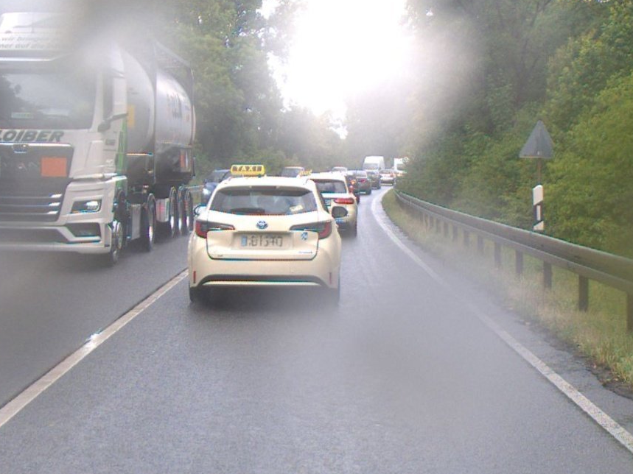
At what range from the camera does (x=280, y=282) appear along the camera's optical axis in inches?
505

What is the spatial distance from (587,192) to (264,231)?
850 cm

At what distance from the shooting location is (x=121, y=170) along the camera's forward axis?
19325mm

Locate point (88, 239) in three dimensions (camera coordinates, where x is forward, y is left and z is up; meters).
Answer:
(18.64, 3.57, -0.04)

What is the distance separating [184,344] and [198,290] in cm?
229

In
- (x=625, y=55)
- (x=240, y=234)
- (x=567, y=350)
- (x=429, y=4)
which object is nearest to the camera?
(x=567, y=350)

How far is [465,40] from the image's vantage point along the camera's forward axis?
4153 cm

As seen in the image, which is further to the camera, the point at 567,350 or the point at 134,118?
the point at 134,118

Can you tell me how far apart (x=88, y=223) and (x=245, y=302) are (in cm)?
524

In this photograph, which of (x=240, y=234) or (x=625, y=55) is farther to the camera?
(x=625, y=55)

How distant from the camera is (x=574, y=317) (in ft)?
39.9

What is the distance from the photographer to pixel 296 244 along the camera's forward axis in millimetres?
12802

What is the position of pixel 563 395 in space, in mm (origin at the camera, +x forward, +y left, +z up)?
(8404, -1723, -1056)

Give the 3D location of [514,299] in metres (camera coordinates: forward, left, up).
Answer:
(14.27, -2.36, -0.72)

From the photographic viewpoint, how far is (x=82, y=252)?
18780 mm

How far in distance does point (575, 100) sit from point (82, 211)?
36.2 feet

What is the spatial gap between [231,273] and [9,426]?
5658 mm

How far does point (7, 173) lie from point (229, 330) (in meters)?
8.02

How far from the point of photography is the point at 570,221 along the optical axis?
20.1 metres

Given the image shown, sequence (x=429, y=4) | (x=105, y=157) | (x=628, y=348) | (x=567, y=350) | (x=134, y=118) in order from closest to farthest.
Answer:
(x=628, y=348) < (x=567, y=350) < (x=105, y=157) < (x=134, y=118) < (x=429, y=4)

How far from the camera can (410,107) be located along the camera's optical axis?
77737 mm

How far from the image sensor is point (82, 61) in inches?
737
